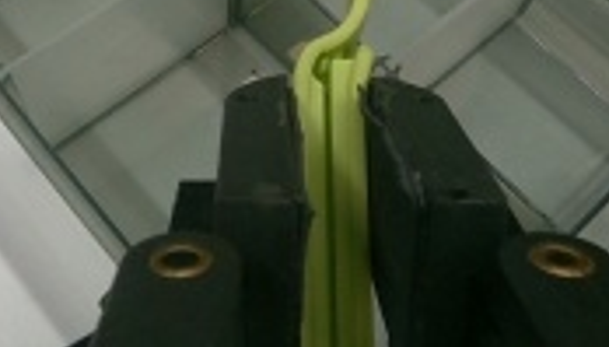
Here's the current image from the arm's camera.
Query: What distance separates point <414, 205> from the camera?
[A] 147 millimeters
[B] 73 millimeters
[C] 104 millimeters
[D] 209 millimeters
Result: [B]
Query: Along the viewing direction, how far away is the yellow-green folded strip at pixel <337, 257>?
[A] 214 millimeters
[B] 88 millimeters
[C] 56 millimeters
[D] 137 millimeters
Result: [B]
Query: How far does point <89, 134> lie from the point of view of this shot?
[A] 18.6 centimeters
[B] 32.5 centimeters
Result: [A]
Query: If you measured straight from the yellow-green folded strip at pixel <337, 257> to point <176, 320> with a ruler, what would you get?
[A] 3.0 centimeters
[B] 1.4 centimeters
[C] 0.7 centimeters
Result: [A]
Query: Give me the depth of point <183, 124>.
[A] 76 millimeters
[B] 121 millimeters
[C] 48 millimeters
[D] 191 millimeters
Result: [D]
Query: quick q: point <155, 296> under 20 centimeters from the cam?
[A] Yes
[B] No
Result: [A]
